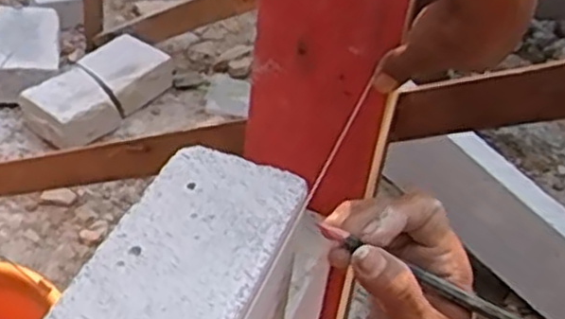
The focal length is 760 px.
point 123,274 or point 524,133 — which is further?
point 524,133

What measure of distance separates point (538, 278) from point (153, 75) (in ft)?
2.689

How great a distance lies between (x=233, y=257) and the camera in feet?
1.129

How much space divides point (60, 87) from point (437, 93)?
948mm

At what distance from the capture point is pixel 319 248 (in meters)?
0.565

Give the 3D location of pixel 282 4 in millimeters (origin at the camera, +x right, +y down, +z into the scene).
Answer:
(0, -103, 507)

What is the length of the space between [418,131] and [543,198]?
62.4cm

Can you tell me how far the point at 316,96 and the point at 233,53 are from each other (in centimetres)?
113.3

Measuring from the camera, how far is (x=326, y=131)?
1.821 ft

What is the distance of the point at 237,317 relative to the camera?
0.321 m

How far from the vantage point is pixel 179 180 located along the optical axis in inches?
15.14

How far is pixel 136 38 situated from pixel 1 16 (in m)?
0.301

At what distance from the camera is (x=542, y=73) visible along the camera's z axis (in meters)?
0.521

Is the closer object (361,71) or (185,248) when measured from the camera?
(185,248)

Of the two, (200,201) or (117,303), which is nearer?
(117,303)

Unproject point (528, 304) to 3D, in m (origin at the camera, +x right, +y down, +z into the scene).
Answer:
(0.376, 0.221, 1.149)

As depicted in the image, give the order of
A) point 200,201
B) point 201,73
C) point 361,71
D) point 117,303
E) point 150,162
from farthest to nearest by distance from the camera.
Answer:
1. point 201,73
2. point 150,162
3. point 361,71
4. point 200,201
5. point 117,303

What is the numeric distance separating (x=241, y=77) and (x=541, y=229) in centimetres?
70.2

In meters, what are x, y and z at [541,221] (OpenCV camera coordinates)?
(0.383, 0.092, 1.117)

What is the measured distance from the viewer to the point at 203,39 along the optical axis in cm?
168.3

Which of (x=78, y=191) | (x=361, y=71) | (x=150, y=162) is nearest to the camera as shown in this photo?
(x=361, y=71)

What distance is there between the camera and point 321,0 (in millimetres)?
490

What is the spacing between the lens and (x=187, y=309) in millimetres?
320
